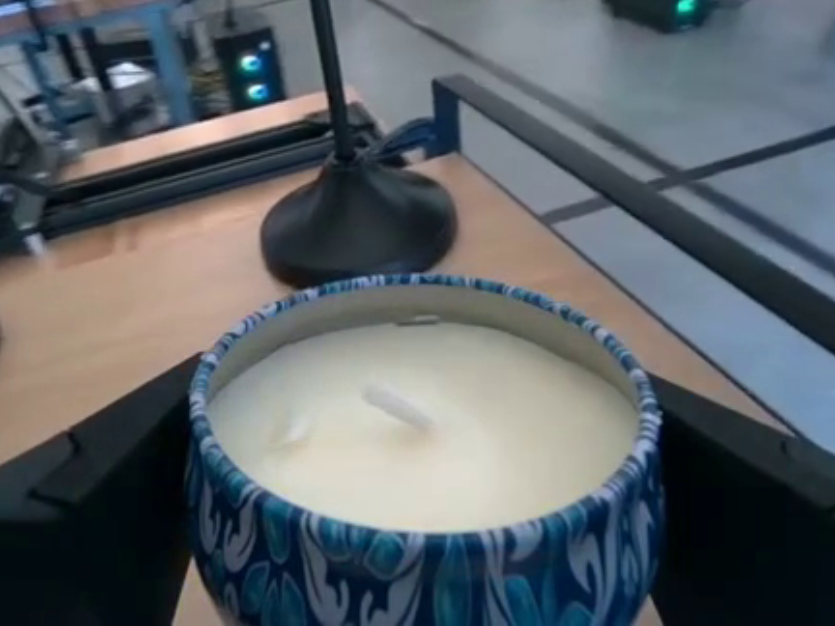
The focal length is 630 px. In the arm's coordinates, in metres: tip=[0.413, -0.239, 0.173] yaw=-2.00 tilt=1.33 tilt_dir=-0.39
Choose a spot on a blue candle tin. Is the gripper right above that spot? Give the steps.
Blue candle tin: at (422, 443)
Spot straight below the gripper: (412, 383)
Error right in the image ~ 0.000 m
Error up in the image ~ -0.025 m
Image right, in the arm's axes = (cos(yaw), sin(yaw)) = (cos(-2.00), sin(-2.00)) = (-0.416, -0.909)
Image up, in the arm's axes = (-sin(yaw), cos(yaw)) = (0.909, -0.416)
Move = error right * image right + error up * image up = 0.000 * (-0.416, -0.909) + (-0.025) * (0.909, -0.416) = (-0.023, 0.010) m
Target = tip + move = (0.413, -0.239) + (-0.023, 0.010) = (0.390, -0.229) m
Distance to move = sqrt((-0.023)**2 + 0.010**2) = 0.025 m
Lined up (within 0.02 m)? 0.025 >= 0.02, so no
